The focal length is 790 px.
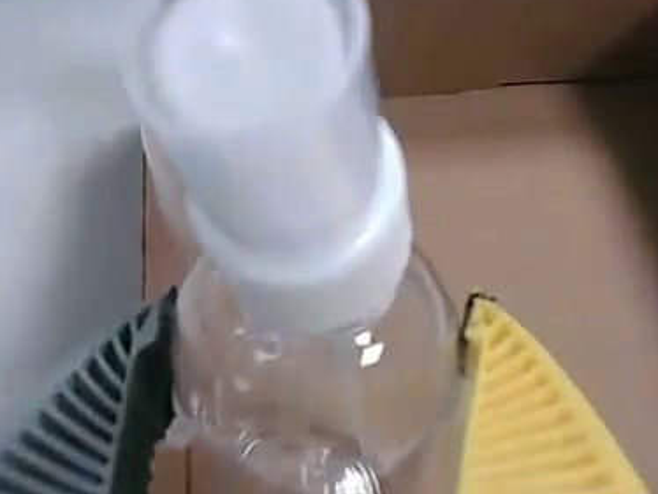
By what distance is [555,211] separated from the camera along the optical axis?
25.2cm

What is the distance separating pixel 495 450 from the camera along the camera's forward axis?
0.327ft

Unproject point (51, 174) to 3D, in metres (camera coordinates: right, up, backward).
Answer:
(-0.084, 0.022, -0.235)

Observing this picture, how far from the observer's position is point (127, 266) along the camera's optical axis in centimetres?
21.9

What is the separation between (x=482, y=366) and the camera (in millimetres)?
114

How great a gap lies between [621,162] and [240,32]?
216 millimetres

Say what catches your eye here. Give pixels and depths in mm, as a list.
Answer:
- bottle [294, 359]: 105 mm
- box floor [583, 289]: 238 mm

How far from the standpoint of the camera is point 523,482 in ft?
0.31

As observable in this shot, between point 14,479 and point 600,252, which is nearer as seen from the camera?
point 14,479

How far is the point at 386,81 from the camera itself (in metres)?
0.27

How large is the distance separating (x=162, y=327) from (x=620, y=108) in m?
0.21

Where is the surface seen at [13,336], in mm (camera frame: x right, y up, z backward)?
(-83, -24, -205)

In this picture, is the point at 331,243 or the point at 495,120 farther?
the point at 495,120

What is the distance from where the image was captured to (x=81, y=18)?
27.7cm

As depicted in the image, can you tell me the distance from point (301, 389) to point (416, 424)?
1.9cm

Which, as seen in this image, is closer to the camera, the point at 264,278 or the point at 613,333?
the point at 264,278

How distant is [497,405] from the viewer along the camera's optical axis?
0.352ft
